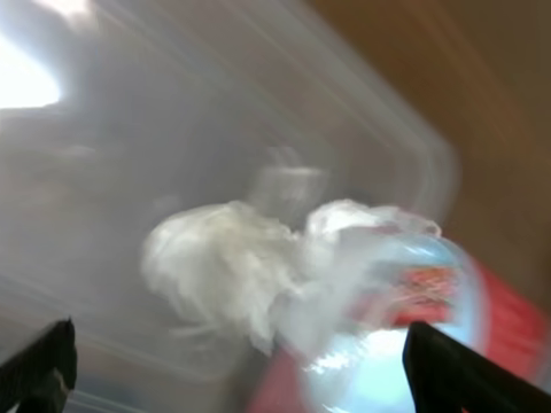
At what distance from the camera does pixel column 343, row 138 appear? 29.1 cm.
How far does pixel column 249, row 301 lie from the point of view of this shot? 26.8 cm.
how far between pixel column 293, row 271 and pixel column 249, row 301 3.9 cm.
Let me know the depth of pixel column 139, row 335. 23.7 cm.
